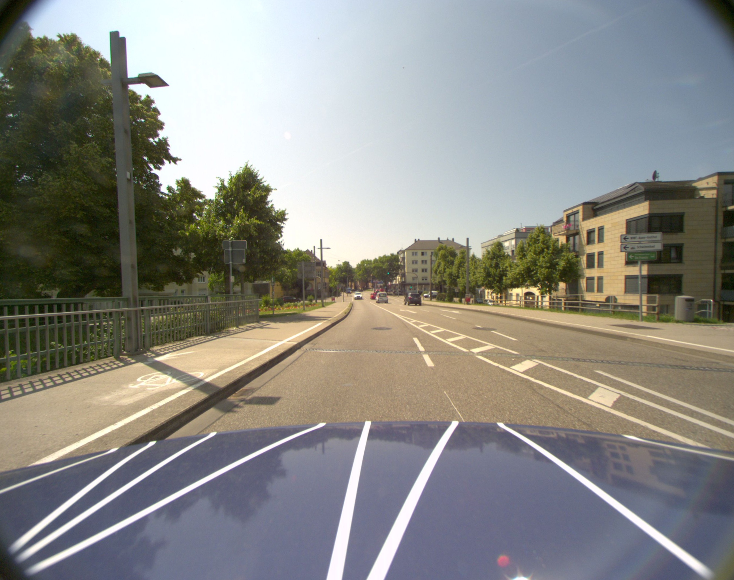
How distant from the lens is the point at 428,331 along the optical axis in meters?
10.0

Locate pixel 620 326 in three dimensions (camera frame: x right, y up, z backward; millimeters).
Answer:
(10061, -1333, -10279)

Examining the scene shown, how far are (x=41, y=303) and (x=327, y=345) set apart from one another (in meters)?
17.9

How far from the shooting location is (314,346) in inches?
314

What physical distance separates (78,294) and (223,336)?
1306cm

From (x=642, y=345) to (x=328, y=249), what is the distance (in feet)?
83.9

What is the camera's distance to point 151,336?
248 inches

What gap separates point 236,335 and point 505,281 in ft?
74.3

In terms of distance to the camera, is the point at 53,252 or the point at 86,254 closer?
the point at 53,252

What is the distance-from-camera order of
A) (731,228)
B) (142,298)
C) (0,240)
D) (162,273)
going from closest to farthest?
1. (0,240)
2. (162,273)
3. (731,228)
4. (142,298)

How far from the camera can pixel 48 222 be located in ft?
38.0

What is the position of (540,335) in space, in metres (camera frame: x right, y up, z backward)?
(6.07, -1.51, -9.09)

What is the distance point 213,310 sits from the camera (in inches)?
335

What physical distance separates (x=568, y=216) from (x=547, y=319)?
2747 cm

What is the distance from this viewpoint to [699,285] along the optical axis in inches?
886

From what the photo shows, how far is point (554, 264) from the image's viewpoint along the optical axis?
781 inches

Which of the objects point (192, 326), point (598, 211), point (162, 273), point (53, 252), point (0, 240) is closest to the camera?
point (192, 326)

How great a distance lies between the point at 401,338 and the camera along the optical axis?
8.92 meters

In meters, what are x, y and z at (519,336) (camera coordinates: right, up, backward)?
(5.20, -1.49, -8.85)

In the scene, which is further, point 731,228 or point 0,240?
point 731,228

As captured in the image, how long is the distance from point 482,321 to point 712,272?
2574cm

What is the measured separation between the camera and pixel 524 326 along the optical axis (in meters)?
11.6
